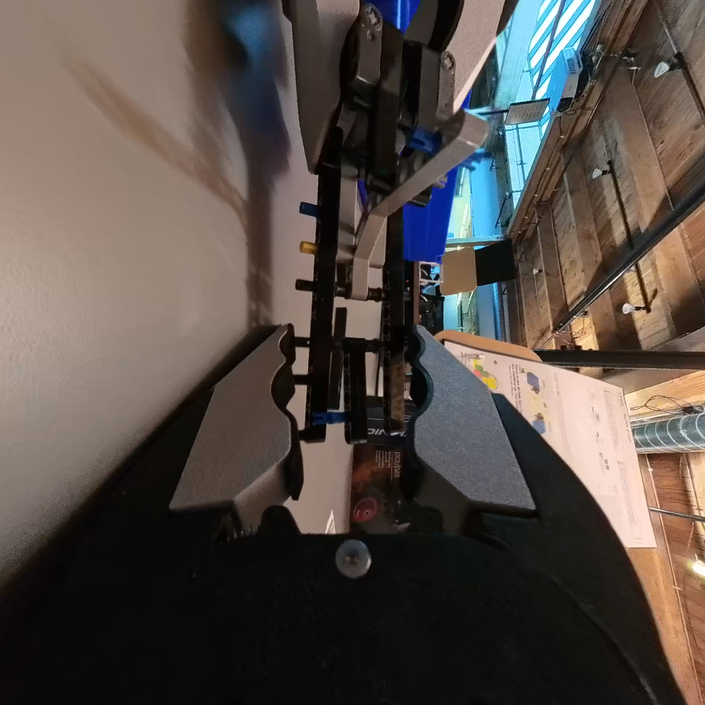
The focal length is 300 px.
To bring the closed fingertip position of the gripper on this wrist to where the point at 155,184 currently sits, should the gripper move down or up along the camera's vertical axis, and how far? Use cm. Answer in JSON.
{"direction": "up", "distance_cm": 3.0}

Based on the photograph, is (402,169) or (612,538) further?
(402,169)

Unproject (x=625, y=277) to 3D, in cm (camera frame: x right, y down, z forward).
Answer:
(360.9, -98.9, 391.6)

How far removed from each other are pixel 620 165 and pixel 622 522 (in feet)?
18.206

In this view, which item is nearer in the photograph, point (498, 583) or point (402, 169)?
point (498, 583)

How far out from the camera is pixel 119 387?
0.070 metres

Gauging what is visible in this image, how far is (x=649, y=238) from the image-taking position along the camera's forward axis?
293.9 centimetres

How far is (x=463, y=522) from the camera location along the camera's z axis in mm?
65

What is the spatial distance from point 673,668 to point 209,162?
5313mm

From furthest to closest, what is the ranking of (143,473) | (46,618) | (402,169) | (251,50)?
(251,50) → (402,169) → (143,473) → (46,618)

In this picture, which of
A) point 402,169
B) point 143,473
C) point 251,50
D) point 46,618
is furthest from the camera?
point 251,50

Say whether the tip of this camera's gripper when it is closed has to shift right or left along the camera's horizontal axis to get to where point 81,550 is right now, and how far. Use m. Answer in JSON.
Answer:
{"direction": "left", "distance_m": 0.049}

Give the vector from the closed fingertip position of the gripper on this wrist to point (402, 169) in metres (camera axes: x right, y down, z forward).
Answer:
(0.017, -0.046, -0.054)

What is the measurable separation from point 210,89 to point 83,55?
4.6 cm

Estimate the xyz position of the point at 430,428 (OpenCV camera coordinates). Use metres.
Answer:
(0.021, 0.020, 0.079)

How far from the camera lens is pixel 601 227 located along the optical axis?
444.4 cm

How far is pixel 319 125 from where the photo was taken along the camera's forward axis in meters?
0.115

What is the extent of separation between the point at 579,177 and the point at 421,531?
678.8 cm

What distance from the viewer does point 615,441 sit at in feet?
1.785

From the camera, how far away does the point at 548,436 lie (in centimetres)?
48.2

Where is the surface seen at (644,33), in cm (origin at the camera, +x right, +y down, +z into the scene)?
(353.4, -384.9, 357.4)

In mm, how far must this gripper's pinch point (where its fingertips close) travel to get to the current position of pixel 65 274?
110

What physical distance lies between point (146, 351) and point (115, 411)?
0.016 m

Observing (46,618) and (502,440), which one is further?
(502,440)

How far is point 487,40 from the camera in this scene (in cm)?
11.6

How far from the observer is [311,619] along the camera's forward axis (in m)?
0.043

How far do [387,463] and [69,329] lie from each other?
0.301m
